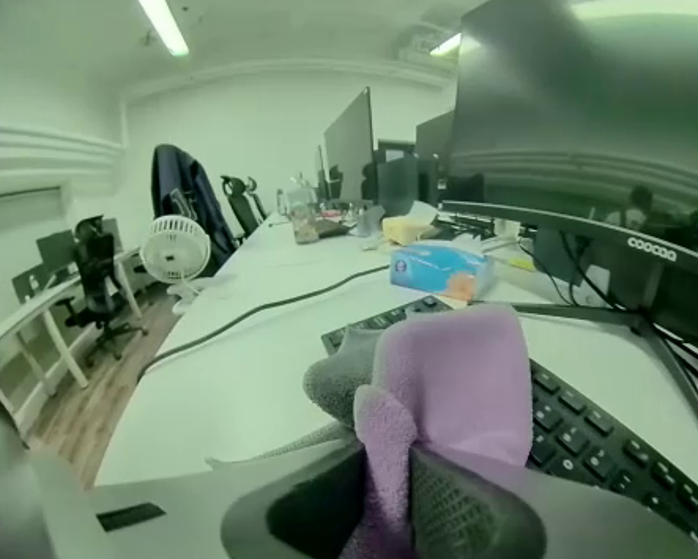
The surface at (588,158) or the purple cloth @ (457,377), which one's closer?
Closer: the purple cloth @ (457,377)
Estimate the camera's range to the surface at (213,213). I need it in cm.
The camera is 85.1 cm from the surface at (213,213).
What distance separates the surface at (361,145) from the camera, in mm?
About 790 mm from the camera.
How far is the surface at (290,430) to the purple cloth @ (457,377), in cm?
~11.8 cm
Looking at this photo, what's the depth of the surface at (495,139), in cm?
The surface at (495,139) sits about 27.7 cm away.
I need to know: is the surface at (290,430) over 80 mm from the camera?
Yes
